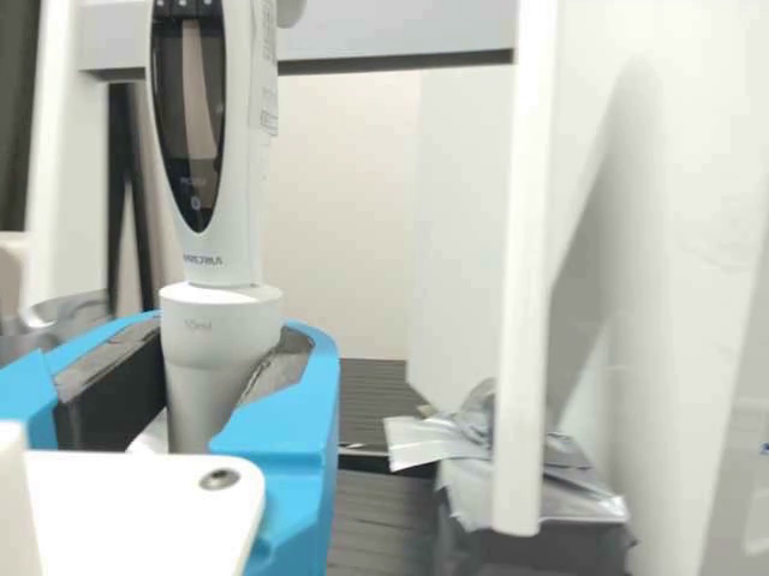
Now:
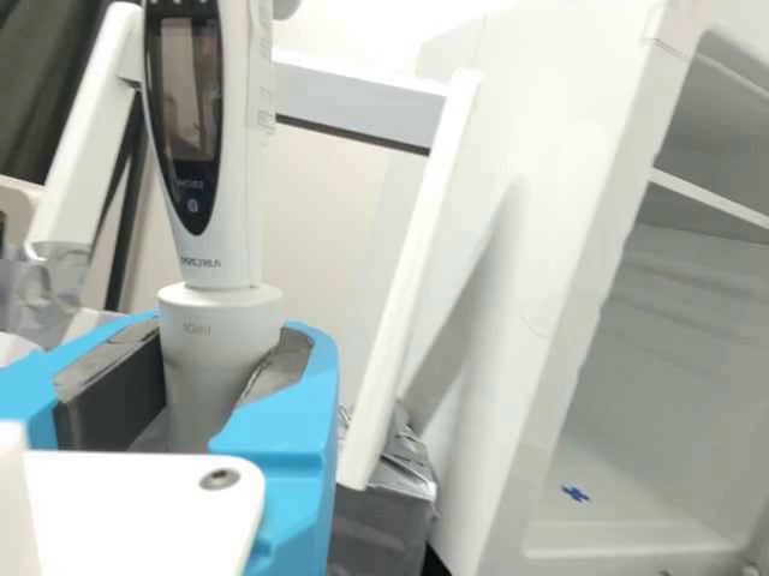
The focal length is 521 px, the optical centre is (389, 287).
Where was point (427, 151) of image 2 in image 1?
[509, 55]
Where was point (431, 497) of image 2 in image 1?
[623, 517]
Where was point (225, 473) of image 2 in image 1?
on the gripper
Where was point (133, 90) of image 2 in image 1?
[105, 84]
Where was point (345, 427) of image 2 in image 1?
[472, 441]
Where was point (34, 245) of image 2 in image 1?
[34, 309]
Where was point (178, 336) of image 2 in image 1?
moved
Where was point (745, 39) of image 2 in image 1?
out of view
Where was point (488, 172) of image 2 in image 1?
[574, 70]
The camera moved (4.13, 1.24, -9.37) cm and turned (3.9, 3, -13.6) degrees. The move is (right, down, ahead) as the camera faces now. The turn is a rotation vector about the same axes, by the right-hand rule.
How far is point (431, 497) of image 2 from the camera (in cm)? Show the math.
Same point in image 1: (623, 517)
Lens distortion: small
Without the rotation = (623, 517) rotated by (-3.9, -3, 13.6) degrees = (534, 602)
Parallax in y = 602 - 497 = 105 px
Pixels from centre = 602 - 287 = 315 px
Depth = (focal length × move down - pixels from centre × move ahead) / parallax = (521 × 1.24 - 315 × (-9.37)) / 105 = (646.04 - (-2951.55)) / 105 = 3597.59 / 105 = 34.3 cm
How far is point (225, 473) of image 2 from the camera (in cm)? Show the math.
Same point in image 1: it moves with the camera, so can't triangulate
Depth by eye ≈ 7.0 cm
